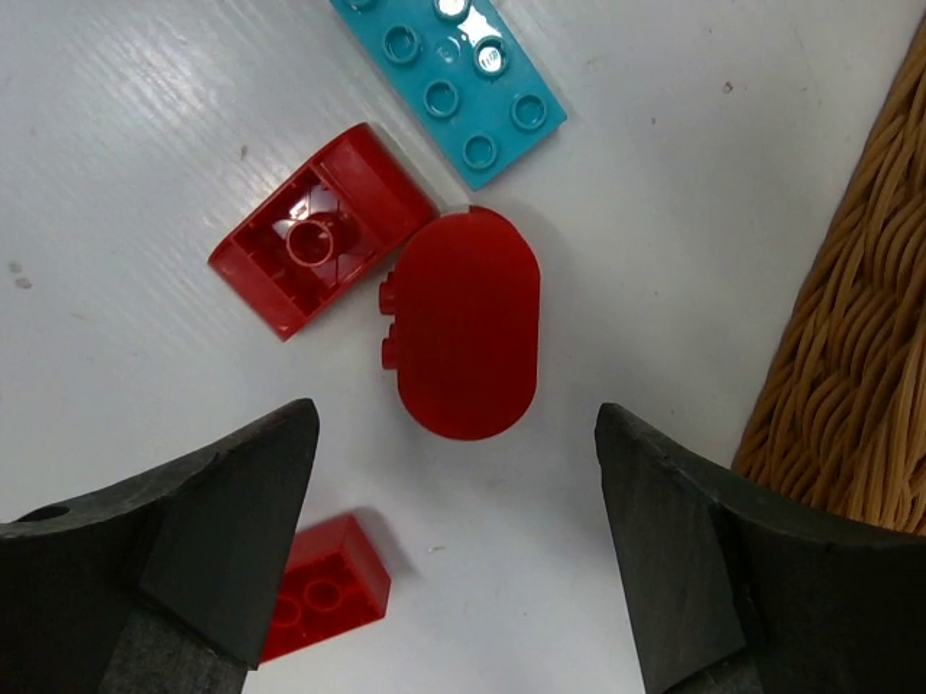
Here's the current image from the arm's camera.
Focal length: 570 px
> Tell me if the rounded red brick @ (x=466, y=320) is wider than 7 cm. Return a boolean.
false
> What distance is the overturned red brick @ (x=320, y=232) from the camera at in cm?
~15.9 cm
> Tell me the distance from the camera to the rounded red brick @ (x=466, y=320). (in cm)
~15.4 cm
